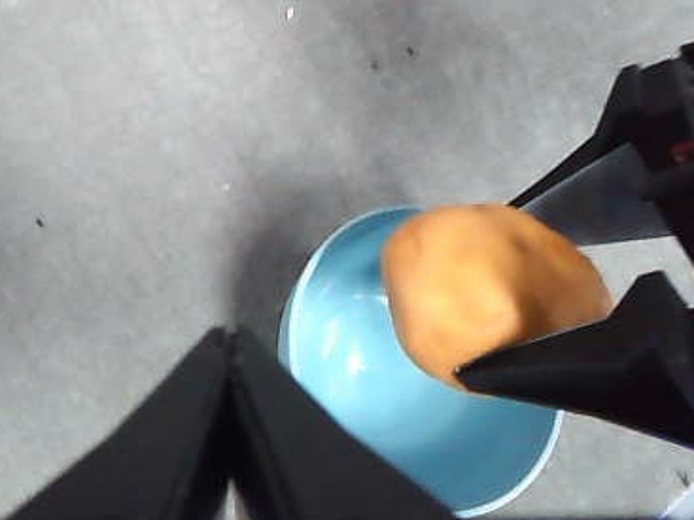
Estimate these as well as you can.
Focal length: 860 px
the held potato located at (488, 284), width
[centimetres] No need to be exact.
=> 6
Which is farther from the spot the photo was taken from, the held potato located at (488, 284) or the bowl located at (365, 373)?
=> bowl
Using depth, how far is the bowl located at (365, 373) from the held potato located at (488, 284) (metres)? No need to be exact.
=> 0.13
